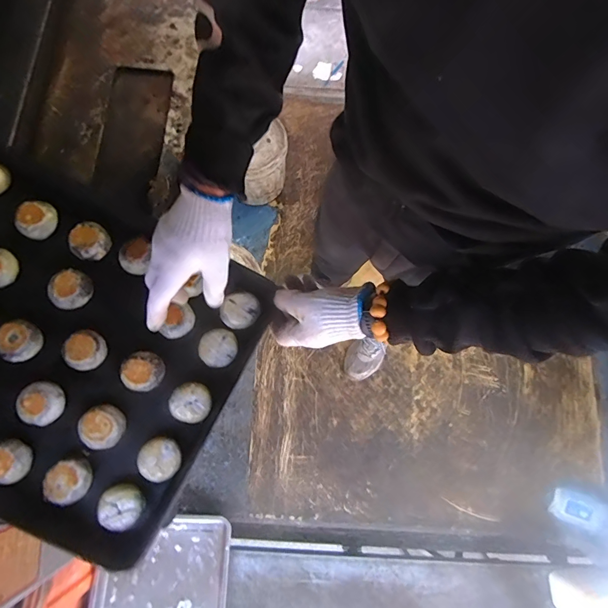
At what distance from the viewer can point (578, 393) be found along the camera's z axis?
4.104 feet

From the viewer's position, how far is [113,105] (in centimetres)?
63.0

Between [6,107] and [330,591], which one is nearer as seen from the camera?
[6,107]

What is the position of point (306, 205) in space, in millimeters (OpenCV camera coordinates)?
(9, -365, 1423)

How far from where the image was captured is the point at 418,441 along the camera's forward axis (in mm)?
1238

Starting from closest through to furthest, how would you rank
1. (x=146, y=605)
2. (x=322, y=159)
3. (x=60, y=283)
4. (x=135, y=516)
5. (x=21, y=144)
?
1. (x=135, y=516)
2. (x=60, y=283)
3. (x=21, y=144)
4. (x=146, y=605)
5. (x=322, y=159)

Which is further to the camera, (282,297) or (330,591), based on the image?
(330,591)

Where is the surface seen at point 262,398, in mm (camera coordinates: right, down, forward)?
(-139, 314, 1277)

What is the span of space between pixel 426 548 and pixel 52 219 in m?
1.317

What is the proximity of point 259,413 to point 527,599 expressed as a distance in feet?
3.136

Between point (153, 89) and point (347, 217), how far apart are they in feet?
1.268

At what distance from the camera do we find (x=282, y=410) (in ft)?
4.143

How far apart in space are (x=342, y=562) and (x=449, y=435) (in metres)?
0.518

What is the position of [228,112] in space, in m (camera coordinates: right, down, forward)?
(-0.074, -0.189, 0.378)

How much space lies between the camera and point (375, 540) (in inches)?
47.83

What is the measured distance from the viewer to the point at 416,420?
125.3 cm

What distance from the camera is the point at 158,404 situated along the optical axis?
538 millimetres

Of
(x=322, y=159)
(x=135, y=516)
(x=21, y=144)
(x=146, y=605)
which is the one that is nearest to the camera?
(x=135, y=516)

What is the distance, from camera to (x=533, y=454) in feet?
3.950

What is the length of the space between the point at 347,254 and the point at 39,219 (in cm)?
65.6

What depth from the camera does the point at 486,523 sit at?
118.5 cm

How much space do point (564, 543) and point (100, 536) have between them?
51.01 inches

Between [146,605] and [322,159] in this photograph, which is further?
[322,159]
